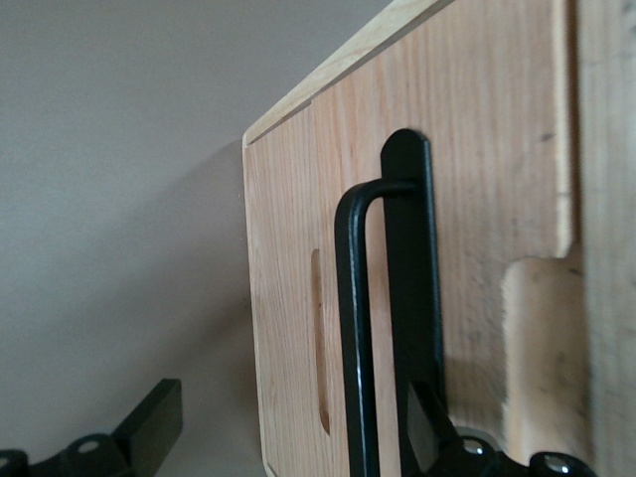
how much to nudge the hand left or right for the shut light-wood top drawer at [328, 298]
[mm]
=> 17 to the right
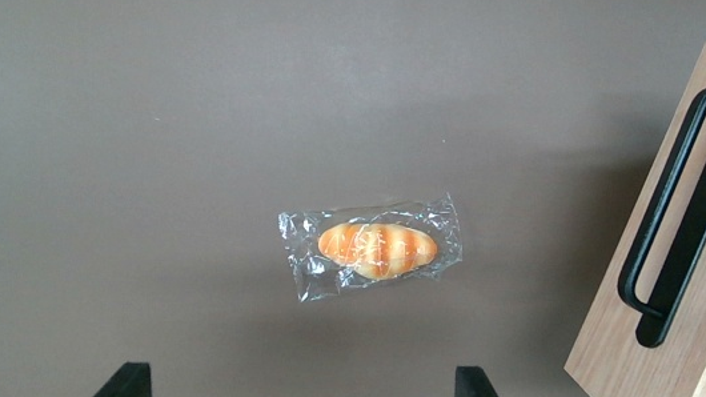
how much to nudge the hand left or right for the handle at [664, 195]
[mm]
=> 235 to the right
